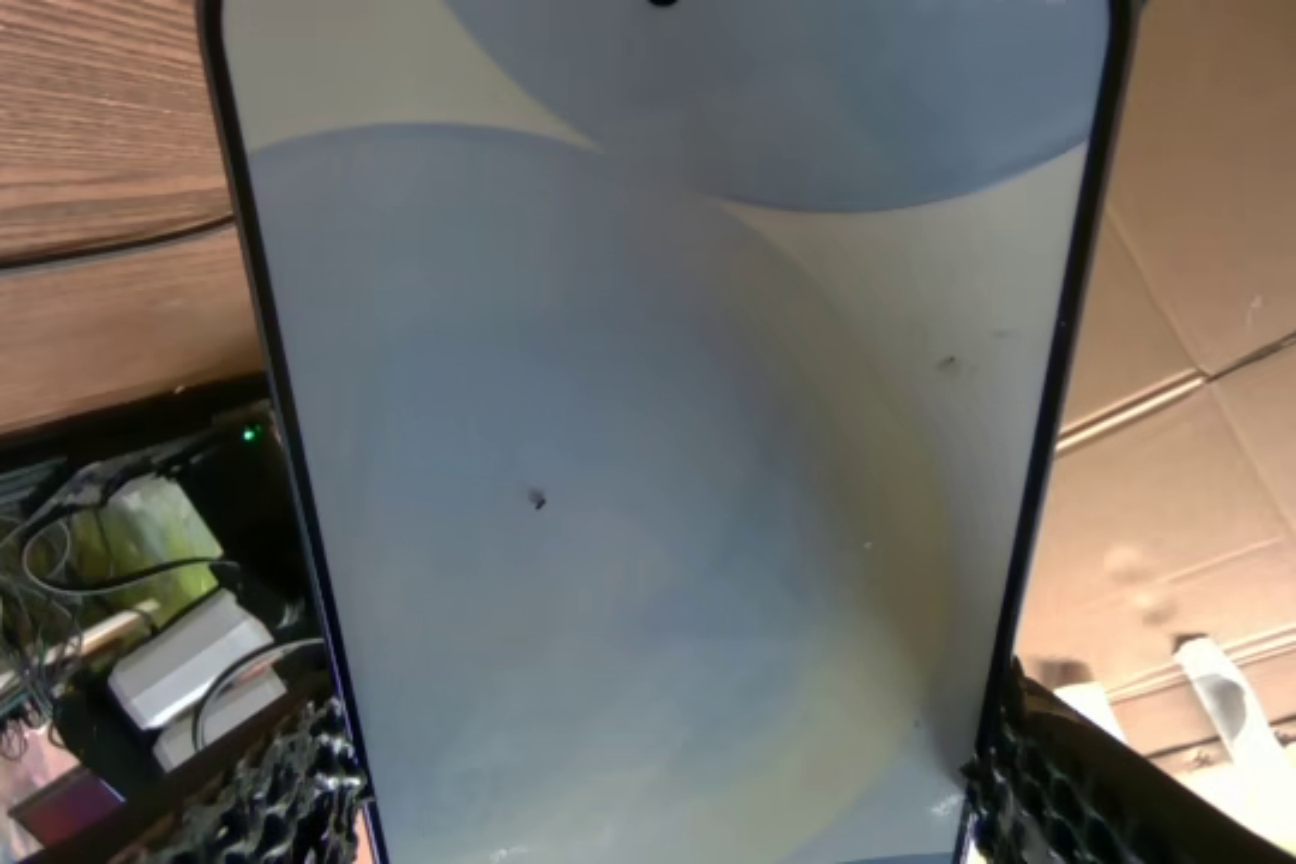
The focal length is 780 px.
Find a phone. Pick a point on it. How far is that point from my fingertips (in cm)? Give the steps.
Where the fingertips would meet: pixel (675, 709), depth ≈ 9.5 cm
Phone: pixel (668, 238), depth ≈ 7.3 cm
Ahead = object depth - fingertip depth = 7.3 - 9.5 = -2.2 cm
Right of the fingertips ≈ 0.0 cm
Down from the fingertips ≈ -5.2 cm
Distance = sqrt(ahead^2 + right^2 + down^2) = sqrt((-2.2)^2 + 0.0^2 + (-5.2)^2) = 5.6 cm
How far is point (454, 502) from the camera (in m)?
0.081
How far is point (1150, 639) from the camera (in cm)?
88.0
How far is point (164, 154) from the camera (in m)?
0.253
